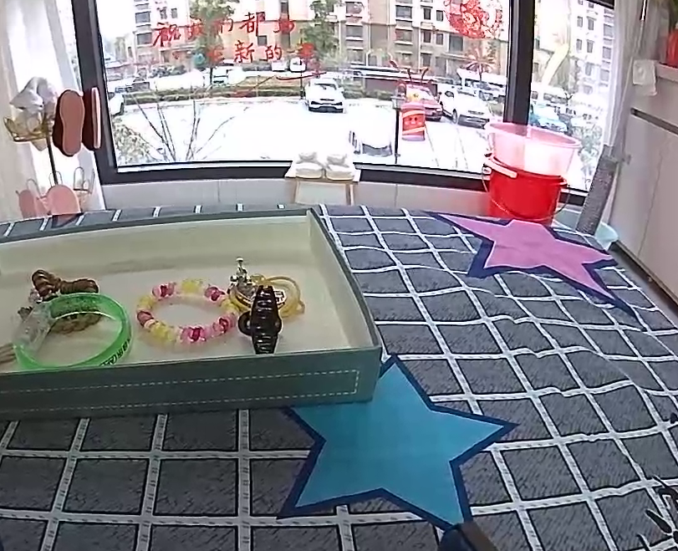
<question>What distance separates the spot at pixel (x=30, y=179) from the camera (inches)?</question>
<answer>Close to 68.7in.</answer>
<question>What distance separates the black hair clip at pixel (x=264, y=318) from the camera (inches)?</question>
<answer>Close to 11.7in.</answer>
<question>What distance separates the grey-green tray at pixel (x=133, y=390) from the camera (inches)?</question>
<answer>Close to 9.3in.</answer>
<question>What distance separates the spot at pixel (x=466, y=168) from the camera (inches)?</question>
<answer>Close to 85.6in.</answer>
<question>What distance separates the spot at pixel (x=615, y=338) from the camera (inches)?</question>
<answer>Close to 14.3in.</answer>
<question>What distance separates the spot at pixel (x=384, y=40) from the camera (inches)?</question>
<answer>Close to 76.3in.</answer>
